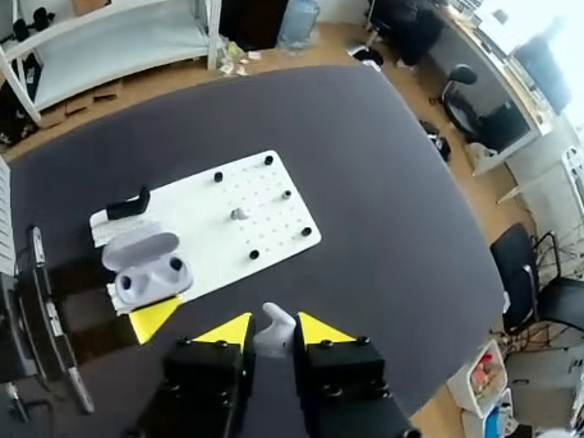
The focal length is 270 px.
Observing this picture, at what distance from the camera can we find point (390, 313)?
0.377 m

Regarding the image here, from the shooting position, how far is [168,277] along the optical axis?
143 mm

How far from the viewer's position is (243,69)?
4.792 feet

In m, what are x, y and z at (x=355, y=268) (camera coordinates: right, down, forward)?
(0.094, 0.073, 0.387)

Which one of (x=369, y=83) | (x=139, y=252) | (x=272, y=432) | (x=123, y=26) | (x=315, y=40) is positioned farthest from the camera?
(x=315, y=40)

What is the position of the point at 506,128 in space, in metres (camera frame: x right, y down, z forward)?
(1.530, -0.642, 1.387)

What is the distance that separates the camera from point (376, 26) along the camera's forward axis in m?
1.552

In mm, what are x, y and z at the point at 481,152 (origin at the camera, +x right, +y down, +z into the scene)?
(1483, -519, 1692)

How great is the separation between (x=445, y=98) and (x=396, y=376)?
1728 millimetres

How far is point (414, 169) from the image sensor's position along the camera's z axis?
494mm

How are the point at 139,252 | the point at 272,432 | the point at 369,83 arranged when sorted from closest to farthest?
the point at 139,252 < the point at 272,432 < the point at 369,83

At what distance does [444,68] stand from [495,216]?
124.1 centimetres

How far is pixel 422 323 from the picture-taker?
0.385 meters

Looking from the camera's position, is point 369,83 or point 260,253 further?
point 369,83

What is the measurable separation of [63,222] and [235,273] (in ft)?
0.897

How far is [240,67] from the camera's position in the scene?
145.9 cm

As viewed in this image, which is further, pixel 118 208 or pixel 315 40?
pixel 315 40

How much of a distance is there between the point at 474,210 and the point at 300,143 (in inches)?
67.49

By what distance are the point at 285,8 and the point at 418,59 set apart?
117.0 centimetres

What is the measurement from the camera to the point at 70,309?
0.846 ft

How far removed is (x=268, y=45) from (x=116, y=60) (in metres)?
0.988

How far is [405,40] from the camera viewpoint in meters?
1.597

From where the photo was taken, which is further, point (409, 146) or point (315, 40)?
point (315, 40)
